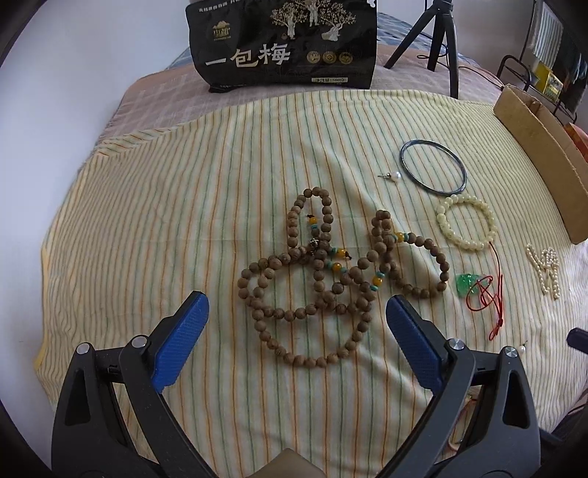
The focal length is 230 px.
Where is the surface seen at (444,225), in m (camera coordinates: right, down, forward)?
(0.114, -0.005, 0.144)

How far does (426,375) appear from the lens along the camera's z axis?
0.202 ft

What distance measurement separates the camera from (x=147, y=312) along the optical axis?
13.1 centimetres

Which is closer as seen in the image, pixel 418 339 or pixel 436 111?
pixel 418 339

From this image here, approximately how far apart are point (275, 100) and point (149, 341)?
0.25m

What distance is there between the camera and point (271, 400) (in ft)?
0.35

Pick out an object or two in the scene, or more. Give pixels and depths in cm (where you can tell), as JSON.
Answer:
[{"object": "dark bangle", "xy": [433, 170]}, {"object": "long brown bead necklace", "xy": [331, 279]}, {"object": "pearl necklace", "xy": [547, 267]}, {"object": "pearl stud", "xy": [393, 177], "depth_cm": 16.7}, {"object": "cream bead bracelet", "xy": [466, 222]}, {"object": "striped cloth", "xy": [183, 206], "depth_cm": 16.8}]

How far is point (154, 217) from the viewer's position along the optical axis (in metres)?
0.17

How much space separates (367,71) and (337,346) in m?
0.30

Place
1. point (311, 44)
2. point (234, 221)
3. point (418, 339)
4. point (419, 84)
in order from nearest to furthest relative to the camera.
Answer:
1. point (418, 339)
2. point (234, 221)
3. point (311, 44)
4. point (419, 84)

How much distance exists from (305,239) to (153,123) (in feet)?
0.89

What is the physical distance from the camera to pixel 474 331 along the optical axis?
11.0 cm

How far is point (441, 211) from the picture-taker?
0.493ft

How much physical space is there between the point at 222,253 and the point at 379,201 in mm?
118

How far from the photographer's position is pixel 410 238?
0.14 meters

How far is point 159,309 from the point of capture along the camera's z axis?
13.2cm

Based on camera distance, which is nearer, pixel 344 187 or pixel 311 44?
pixel 344 187

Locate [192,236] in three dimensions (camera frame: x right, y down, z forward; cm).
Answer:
(-7.5, 0.3, 15.6)
